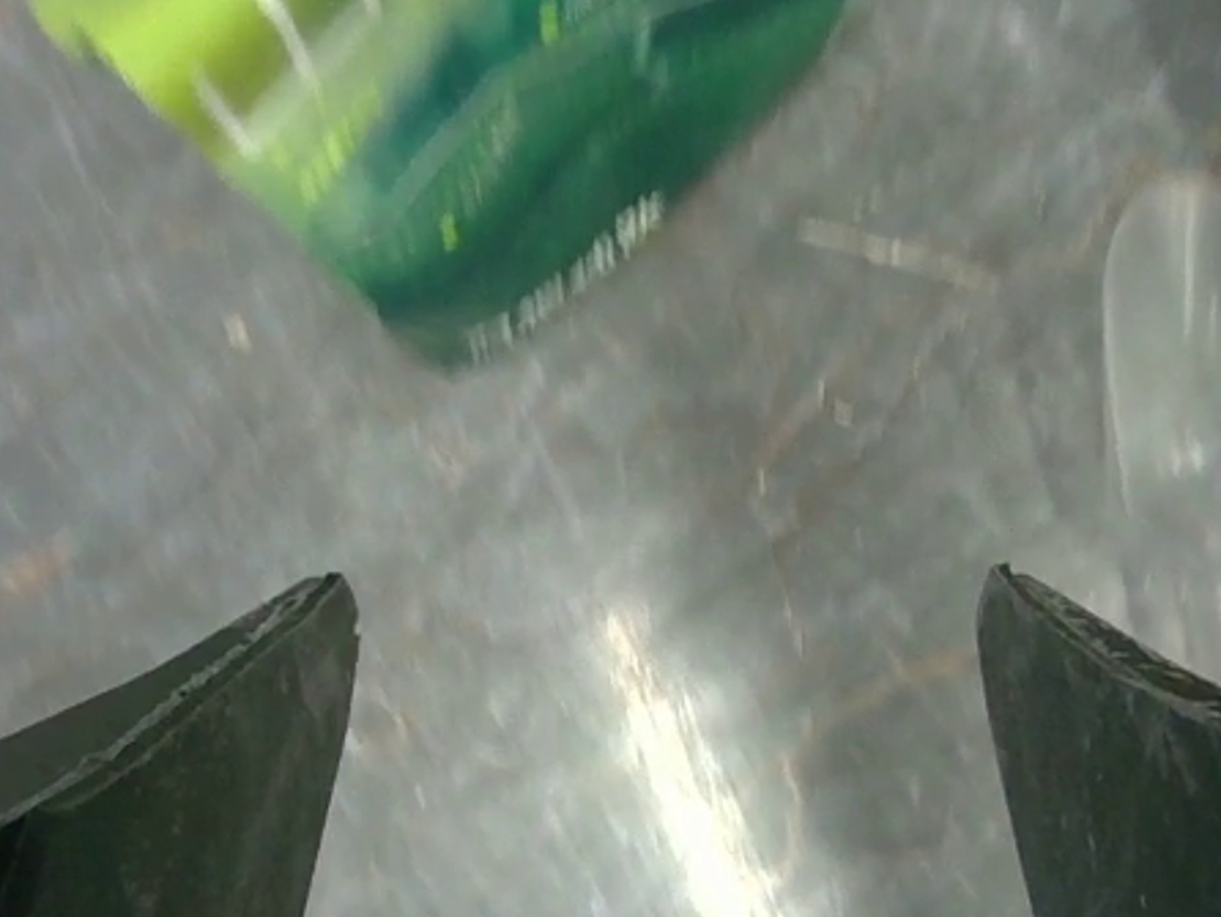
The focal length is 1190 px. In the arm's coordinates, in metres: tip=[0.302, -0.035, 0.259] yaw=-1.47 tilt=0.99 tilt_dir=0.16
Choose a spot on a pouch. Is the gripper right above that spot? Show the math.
Pouch: pixel (570, 34)
Spot straight below the gripper: (745, 578)
Offset right in the image ≈ -0.034 m
Offset up in the image ≈ 0.130 m
Image right, in the arm's axes = (cos(yaw), sin(yaw)) = (cos(-1.47), sin(-1.47)) = (0.101, -0.995)
Image up, in the arm's axes = (-sin(yaw), cos(yaw)) = (0.995, 0.101)
Move = offset right × image right + offset up × image up = -0.034 × (0.101, -0.995) + 0.130 × (0.995, 0.101) = (0.126, 0.047) m
New position = tip + move = (0.302, -0.035) + (0.126, 0.047) = (0.428, 0.012) m
Distance to move = √(0.126² + 0.047²) = 0.134 m
Lined up (within 0.02 m)? 0.134 ≥ 0.02, so no
